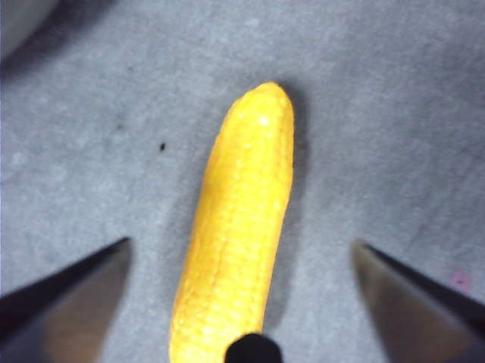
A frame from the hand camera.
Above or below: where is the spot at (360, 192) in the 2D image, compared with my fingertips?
above
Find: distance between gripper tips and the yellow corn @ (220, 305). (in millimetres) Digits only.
28
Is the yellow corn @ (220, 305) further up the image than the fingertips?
no
